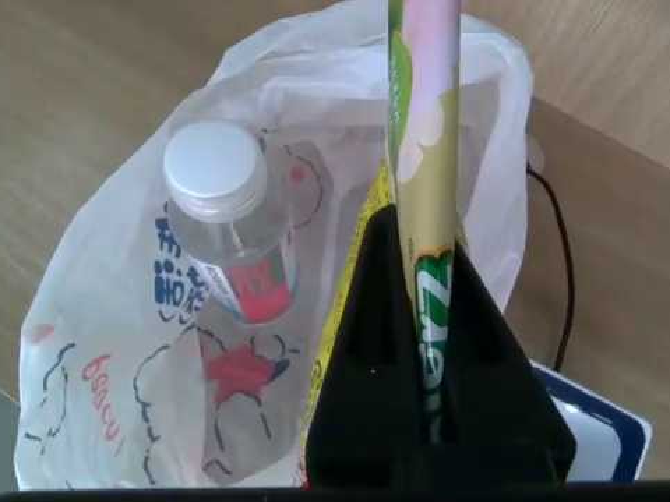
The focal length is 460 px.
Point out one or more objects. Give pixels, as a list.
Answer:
- black cable [570,274]

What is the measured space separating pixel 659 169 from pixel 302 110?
0.371 meters

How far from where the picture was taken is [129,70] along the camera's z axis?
42.0 centimetres

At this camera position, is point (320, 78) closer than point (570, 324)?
Yes

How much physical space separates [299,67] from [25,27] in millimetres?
343

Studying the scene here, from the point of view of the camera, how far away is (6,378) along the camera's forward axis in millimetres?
321

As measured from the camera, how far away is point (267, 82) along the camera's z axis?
0.242m

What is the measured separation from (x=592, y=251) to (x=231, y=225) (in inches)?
13.26

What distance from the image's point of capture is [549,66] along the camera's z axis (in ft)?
1.324

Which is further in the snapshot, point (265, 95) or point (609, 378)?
point (609, 378)

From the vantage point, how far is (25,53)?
421 millimetres

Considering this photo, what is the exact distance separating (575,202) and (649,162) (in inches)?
3.76

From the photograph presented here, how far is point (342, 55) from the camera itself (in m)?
0.249

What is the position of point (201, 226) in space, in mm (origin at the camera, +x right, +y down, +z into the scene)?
(-53, -10, 184)

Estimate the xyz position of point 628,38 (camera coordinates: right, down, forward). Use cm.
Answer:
(23.3, -17.0, 33.8)

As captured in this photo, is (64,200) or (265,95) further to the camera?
(64,200)

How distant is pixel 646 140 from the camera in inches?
15.93

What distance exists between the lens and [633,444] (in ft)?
0.855
